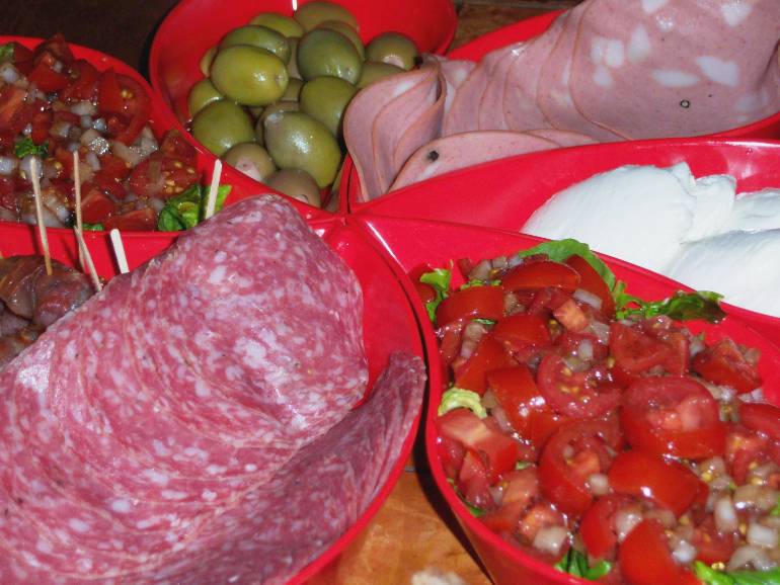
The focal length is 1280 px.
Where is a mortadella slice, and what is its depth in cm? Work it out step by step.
Pixel: (467, 153)
Endpoints: (396, 177), (554, 143)
Size in pixels = √((554 - 396)² + (177 - 143)²) = 162 px
Real size ≈ 5.7 cm
Distance from the camera = focal length · real size / size in pixels = 1280 · 5.7 / 162 = 45.0 cm
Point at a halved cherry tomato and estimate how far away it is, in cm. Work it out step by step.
Pixel: (673, 418)
Endpoints: (623, 400), (725, 437)
Size in pixels = √((725 - 623)² + (437 - 400)²) = 109 px
Real size ≈ 3.0 cm
Distance from the camera = focal length · real size / size in pixels = 1280 · 3.0 / 109 = 35.2 cm
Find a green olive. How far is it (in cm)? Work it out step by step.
Pixel: (249, 75)
Endpoints: (212, 64), (286, 85)
Size in pixels = √((286 - 212)² + (85 - 64)²) = 77 px
Real size ≈ 3.0 cm
Distance from the camera = focal length · real size / size in pixels = 1280 · 3.0 / 77 = 49.9 cm
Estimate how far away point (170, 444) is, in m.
0.36
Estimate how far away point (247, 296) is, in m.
0.37
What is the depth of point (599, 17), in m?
0.48
